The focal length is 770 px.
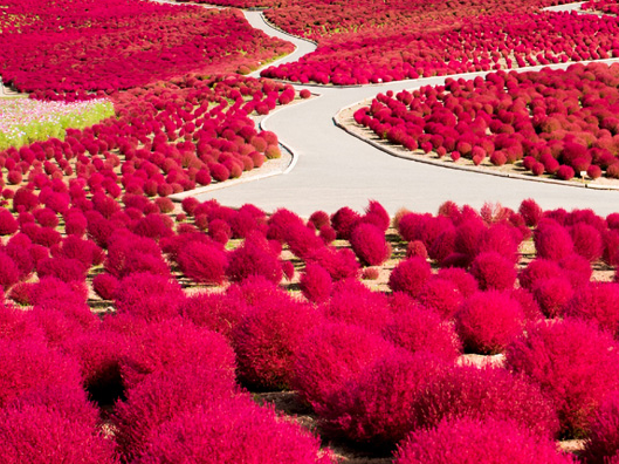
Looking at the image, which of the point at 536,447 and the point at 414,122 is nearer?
the point at 536,447

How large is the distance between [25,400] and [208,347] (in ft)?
4.88

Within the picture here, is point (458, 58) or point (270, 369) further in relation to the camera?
point (458, 58)

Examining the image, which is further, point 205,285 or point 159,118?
point 159,118

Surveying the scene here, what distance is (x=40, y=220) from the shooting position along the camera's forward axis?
15096 mm

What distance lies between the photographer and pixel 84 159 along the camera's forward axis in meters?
22.4

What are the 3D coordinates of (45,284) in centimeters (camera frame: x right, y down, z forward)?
(-321, 63, 959)

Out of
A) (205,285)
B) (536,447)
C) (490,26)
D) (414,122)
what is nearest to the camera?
(536,447)

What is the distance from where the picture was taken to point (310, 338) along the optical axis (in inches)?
236

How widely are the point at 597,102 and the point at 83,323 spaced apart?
70.8 feet

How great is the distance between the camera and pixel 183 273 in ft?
39.1

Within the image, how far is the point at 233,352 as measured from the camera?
6366 mm

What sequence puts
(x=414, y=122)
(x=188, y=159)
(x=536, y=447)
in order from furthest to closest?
(x=414, y=122)
(x=188, y=159)
(x=536, y=447)

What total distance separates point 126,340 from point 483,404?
10.7 feet

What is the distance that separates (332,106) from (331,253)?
19962mm

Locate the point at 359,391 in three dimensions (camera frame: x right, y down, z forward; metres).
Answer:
(0.34, 1.06, 5.20)

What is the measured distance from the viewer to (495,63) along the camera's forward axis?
3608cm

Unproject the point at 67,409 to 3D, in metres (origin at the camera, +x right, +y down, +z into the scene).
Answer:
(-1.43, 1.05, 4.72)

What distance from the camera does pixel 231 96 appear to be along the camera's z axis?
104ft

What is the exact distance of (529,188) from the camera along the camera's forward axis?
1795 cm

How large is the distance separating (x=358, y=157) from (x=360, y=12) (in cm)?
4103

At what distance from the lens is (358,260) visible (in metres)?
12.5

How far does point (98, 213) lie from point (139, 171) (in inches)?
180
